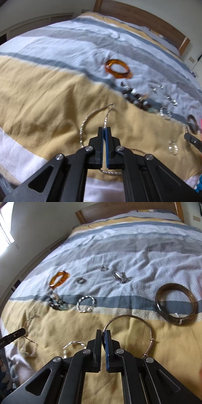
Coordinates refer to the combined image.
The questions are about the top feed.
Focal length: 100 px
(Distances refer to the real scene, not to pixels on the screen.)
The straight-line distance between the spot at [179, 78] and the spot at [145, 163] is 22.4 inches.
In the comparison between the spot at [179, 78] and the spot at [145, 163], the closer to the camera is the spot at [145, 163].
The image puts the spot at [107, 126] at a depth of 5.9 inches.
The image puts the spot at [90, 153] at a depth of 2.8 inches.
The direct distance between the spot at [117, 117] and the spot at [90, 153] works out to 4.1 inches.
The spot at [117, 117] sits 6.5 inches from the camera.
